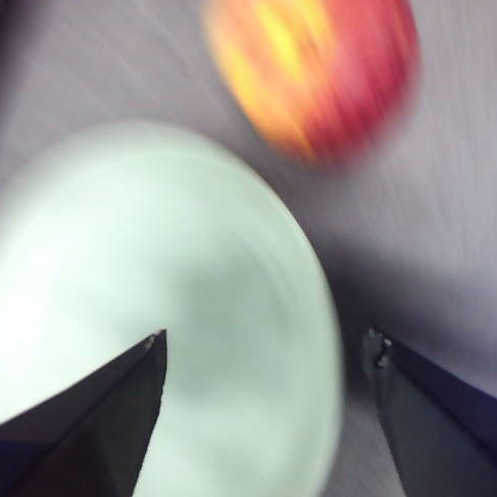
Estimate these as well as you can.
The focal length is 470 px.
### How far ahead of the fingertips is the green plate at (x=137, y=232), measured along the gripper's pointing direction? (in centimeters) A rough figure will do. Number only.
14

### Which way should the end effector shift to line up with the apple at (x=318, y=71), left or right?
right

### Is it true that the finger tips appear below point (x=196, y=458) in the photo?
no

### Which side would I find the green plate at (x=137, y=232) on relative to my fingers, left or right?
left

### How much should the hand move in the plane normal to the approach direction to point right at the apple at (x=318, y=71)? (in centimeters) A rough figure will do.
right 2 / up 7

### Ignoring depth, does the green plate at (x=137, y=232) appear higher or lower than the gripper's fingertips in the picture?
higher

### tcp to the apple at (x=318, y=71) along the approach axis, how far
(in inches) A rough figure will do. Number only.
3

